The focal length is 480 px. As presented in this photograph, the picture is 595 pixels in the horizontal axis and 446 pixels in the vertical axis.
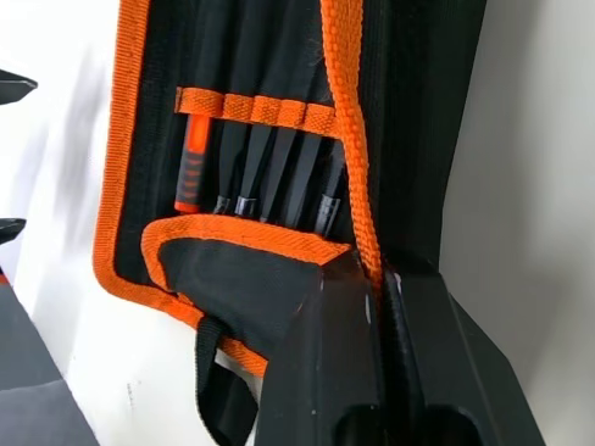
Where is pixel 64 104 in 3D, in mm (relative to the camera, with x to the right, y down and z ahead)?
(-172, -88, 359)

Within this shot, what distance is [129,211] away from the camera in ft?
0.640

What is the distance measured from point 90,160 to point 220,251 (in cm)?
19.6

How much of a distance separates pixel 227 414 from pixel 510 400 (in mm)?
123

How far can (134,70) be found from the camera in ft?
0.611

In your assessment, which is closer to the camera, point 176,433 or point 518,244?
point 518,244

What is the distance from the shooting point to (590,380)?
0.101 m

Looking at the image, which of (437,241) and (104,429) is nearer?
(437,241)

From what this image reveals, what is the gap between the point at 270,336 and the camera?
15.0 cm

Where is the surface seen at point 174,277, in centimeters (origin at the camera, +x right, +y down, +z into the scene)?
(-4.7, 2.1, 18.7)

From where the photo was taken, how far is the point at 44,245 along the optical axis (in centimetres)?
36.6

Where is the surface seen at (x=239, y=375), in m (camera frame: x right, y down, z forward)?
(-0.021, 0.056, 0.173)

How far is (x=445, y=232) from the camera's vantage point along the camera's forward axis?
0.408 ft

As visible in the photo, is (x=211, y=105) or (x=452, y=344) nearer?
(x=452, y=344)

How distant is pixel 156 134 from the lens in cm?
18.9

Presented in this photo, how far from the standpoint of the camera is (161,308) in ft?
0.654

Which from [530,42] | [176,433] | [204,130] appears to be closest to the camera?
[530,42]

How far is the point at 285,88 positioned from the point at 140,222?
8.4cm

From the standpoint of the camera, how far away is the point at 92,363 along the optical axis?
0.291 meters

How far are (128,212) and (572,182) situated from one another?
15.9 centimetres

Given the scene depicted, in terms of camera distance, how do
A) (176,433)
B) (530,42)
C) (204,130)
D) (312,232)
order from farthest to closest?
(176,433), (204,130), (312,232), (530,42)

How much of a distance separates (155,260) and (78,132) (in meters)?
0.192

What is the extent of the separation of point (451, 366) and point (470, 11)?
0.094m
